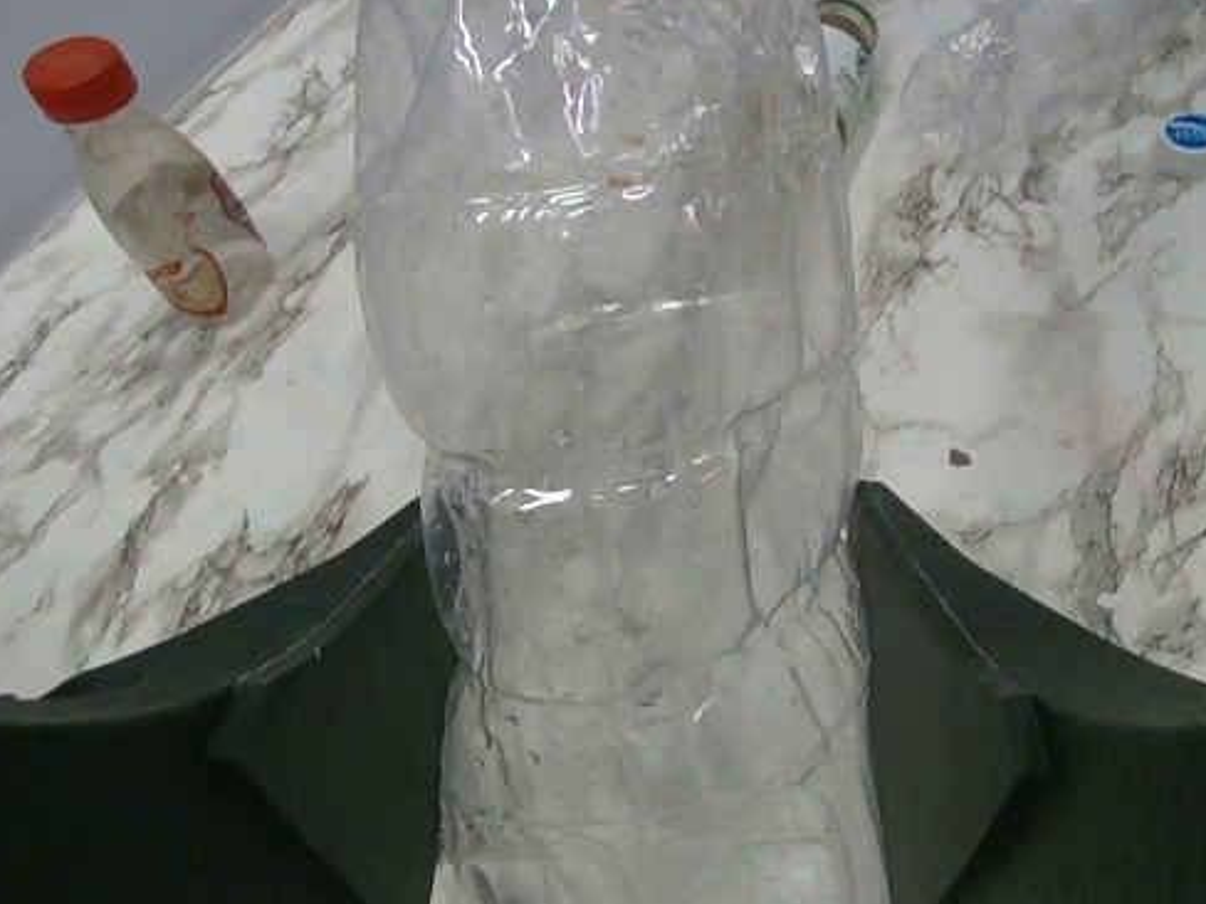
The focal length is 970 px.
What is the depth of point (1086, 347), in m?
0.403
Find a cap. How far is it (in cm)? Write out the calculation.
Location: (77, 80)
Edges: (38, 103), (122, 55)
Size in the image = sqrt((122 - 38)^2 + (103 - 55)^2) = 97 px
Real size: about 3.9 cm
Depth = focal length * real size / size in the image = 970 * 3.9 / 97 = 39.0 cm
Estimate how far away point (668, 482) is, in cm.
11.6
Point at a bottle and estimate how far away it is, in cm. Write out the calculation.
Location: (161, 198)
Edges: (40, 50), (248, 307)
Size in the image = sqrt((248 - 40)^2 + (307 - 50)^2) = 331 px
Real size: about 15.0 cm
Depth = focal length * real size / size in the image = 970 * 15.0 / 331 = 44.0 cm
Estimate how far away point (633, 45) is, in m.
0.107
